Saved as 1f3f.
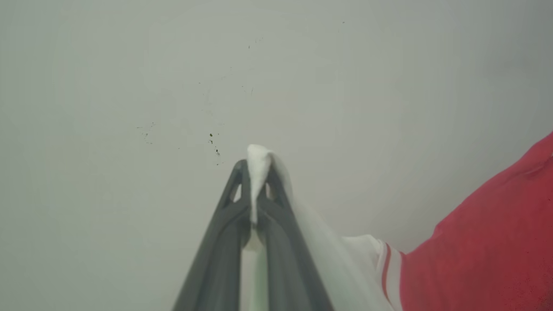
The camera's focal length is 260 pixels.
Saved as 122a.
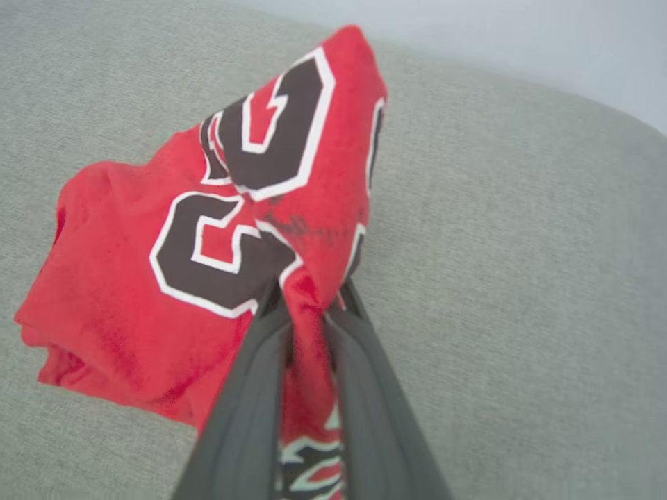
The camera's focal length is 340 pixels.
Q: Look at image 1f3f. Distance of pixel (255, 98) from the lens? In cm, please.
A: 44.2
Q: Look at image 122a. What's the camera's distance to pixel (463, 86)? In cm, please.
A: 32.0
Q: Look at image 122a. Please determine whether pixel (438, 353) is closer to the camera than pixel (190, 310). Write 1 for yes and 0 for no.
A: 0
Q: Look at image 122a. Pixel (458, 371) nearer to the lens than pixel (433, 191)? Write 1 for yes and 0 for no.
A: 1
